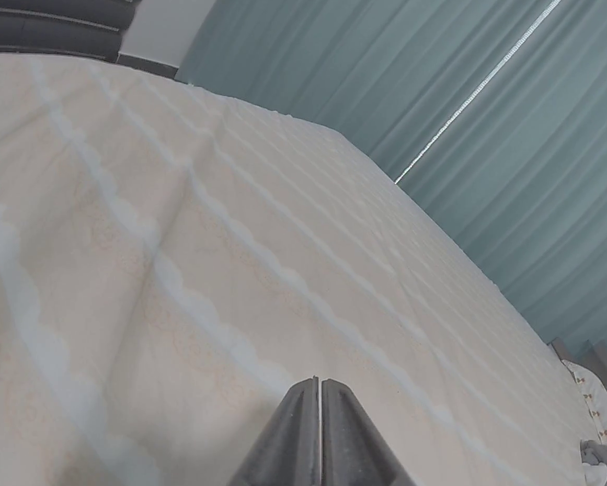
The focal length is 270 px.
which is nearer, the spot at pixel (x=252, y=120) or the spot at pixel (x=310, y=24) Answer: the spot at pixel (x=252, y=120)
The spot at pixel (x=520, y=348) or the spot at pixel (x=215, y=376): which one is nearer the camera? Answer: the spot at pixel (x=215, y=376)
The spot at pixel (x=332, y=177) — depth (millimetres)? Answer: ~507 mm
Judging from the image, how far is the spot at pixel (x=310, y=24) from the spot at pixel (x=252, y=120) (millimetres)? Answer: ~1318 mm
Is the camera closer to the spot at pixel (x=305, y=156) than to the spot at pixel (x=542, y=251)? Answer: yes
